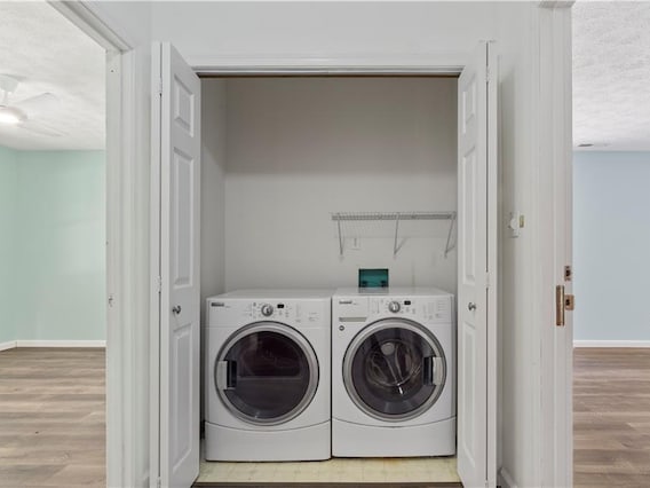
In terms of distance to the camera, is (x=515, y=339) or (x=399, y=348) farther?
(x=399, y=348)

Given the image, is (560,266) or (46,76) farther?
(46,76)

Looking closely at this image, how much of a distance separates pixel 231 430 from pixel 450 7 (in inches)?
91.1

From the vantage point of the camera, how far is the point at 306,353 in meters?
2.92

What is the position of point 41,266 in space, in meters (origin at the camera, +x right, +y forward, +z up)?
(-3.20, 6.41, -0.25)

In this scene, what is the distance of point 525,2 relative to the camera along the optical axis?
2252 millimetres

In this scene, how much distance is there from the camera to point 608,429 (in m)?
3.48

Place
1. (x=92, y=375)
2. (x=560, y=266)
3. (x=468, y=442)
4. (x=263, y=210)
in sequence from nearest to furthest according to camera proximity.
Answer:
(x=560, y=266), (x=468, y=442), (x=263, y=210), (x=92, y=375)

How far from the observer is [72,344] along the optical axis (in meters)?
6.39

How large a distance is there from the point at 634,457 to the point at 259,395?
1970 millimetres

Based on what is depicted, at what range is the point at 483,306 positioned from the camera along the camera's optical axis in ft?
7.44

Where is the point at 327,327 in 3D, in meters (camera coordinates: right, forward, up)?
(0.01, 2.95, -0.43)

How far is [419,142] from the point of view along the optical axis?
12.5ft

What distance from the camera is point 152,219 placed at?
2235 millimetres

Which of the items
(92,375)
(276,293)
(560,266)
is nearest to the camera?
(560,266)

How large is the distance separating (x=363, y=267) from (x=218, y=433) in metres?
1.46

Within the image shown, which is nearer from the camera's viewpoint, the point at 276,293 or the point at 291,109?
the point at 276,293

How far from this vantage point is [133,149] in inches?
91.3

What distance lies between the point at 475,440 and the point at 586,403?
215 cm

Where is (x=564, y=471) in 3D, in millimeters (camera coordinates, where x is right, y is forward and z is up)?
(877, 2127, -831)

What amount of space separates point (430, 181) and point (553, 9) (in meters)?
1.76

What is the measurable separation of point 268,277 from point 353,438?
129cm

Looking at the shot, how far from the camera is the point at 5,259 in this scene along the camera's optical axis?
245 inches
